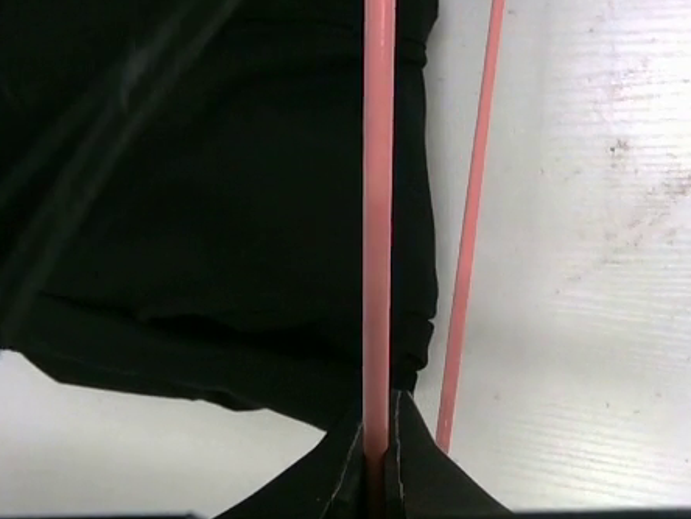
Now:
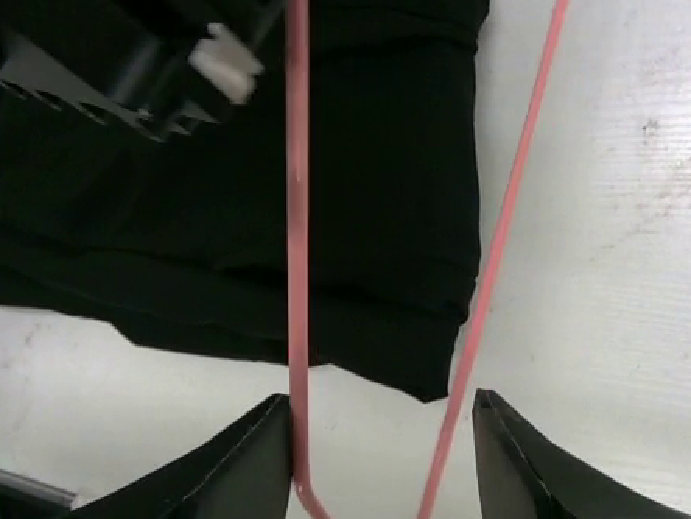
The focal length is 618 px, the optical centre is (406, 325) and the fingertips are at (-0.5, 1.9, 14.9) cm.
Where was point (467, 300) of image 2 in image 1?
[426, 345]
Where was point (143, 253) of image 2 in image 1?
[58, 298]
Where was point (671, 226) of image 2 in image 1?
[642, 257]
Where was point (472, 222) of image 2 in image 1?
[428, 262]
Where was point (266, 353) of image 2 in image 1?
[206, 395]
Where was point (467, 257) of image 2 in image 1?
[424, 303]
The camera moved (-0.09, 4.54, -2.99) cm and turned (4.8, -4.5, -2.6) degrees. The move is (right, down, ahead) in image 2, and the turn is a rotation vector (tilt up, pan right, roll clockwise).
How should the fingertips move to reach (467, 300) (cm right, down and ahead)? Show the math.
In image 1: (426, 345)
Lens distortion: small
With the camera's turn undone = (426, 345) rotated by (-4.8, 4.5, 2.6) degrees = (473, 399)
Shift in y = 399 - 300 = 99 px
Pixels from centre = 399 - 325 = 74 px
Depth = (focal length × move down - pixels from centre × move ahead) / shift = (618 × 4.54 - 74 × (-2.99)) / 99 = (2805.72 - (-221.26)) / 99 = 3026.98 / 99 = 30.6 cm
Right of the camera = (x - centre x) × depth / focal length = (467 - 406) × 30.6 / 618 = 3.0 cm
Down from the camera = (y - centre y) × depth / focal length = (300 - 325) × 30.6 / 618 = -1.2 cm
Offset = (right, down, depth) - fingertips = (3.0, -1.2, 30.6) - (-0.5, 1.9, 14.9) = (3.5, -3.1, 15.7) cm
If I closed now, would that point be between the fingertips? no
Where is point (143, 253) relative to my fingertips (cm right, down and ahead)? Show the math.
In image 1: (58, 298)
Lens distortion: small
With the camera's turn undone = (58, 298) rotated by (-4.8, 4.5, 2.6) degrees = (120, 336)
Shift in y = 336 - 253 = 83 px
Pixels from centre = 336 - 325 = 11 px
Depth = (focal length × move down - pixels from centre × move ahead) / shift = (618 × 4.54 - 11 × (-2.99)) / 83 = (2805.72 - (-32.89)) / 83 = 2838.61 / 83 = 34.2 cm
Right of the camera = (x - centre x) × depth / focal length = (143 - 406) × 34.2 / 618 = -14.6 cm
Down from the camera = (y - centre y) × depth / focal length = (253 - 325) × 34.2 / 618 = -4.0 cm
Offset = (right, down, depth) - fingertips = (-14.6, -4.0, 34.2) - (-0.5, 1.9, 14.9) = (-14.1, -5.9, 19.3) cm
If I closed now, would that point be between the fingertips? no
